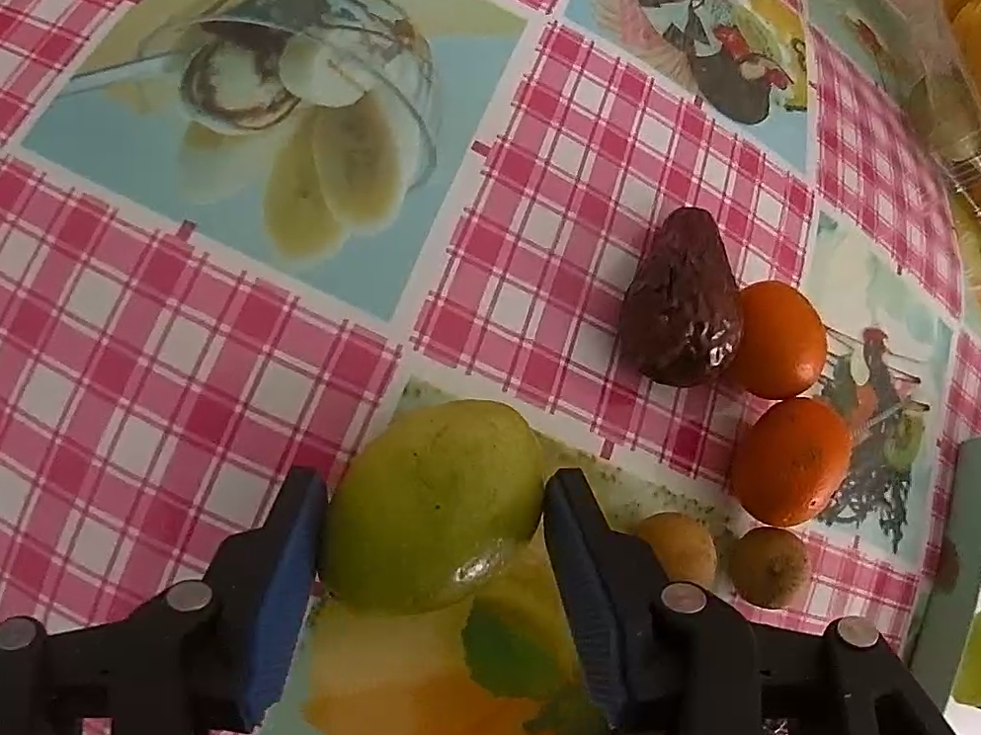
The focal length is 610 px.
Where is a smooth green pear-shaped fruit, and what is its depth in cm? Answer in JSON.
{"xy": [432, 505], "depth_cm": 9.8}
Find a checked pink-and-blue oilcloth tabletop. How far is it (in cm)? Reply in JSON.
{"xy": [103, 337], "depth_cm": 12.7}
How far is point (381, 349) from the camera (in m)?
0.14
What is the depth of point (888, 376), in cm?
19.4
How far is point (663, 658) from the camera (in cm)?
6.4
